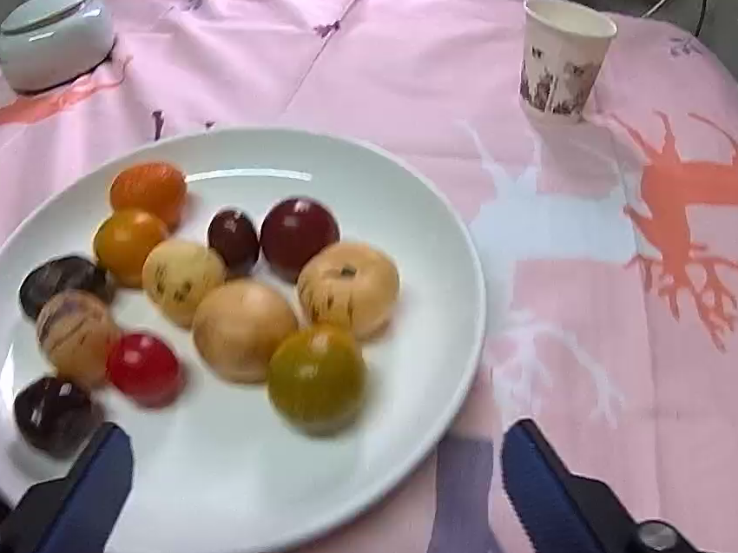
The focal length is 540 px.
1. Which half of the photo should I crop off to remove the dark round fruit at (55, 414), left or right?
left
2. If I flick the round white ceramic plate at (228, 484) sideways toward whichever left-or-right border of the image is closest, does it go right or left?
left
